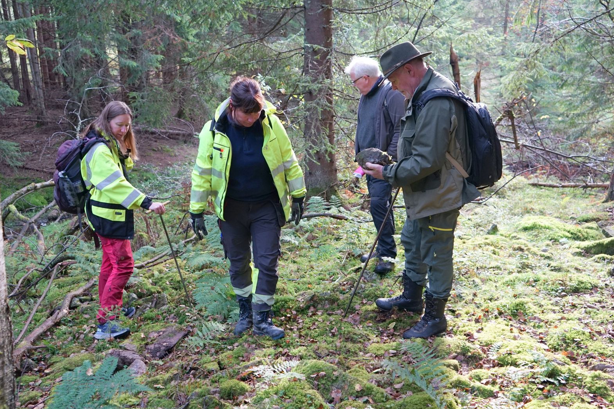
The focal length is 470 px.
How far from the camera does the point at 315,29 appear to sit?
323 inches

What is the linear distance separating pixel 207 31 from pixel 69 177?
977cm

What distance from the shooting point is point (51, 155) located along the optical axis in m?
15.2

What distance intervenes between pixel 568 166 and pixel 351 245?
12301 mm

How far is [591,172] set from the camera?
600 inches

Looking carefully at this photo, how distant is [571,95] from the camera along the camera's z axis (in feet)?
56.0

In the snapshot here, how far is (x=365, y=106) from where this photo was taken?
5.79m

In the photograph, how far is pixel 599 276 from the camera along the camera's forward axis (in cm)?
591

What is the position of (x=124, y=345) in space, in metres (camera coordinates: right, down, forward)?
(-1.89, 1.46, 4.74)

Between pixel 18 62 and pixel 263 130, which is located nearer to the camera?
pixel 263 130

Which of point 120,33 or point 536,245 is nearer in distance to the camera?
point 536,245

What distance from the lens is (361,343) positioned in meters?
4.48

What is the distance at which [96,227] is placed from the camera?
468 cm

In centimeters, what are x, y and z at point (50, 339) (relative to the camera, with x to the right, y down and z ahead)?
(-286, 151, 509)

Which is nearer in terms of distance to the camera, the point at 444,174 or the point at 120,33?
the point at 444,174

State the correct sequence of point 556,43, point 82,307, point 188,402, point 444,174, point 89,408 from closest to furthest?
point 89,408 < point 188,402 < point 444,174 < point 82,307 < point 556,43

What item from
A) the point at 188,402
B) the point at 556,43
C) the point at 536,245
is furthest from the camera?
the point at 556,43

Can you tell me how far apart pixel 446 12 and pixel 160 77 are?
1215cm

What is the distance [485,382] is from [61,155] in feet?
14.5

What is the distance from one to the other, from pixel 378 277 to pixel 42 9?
1761 centimetres

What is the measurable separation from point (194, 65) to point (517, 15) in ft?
29.2

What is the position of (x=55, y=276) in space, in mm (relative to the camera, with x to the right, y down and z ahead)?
(-3762, 1072, 6852)

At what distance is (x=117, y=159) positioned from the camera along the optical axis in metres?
4.73
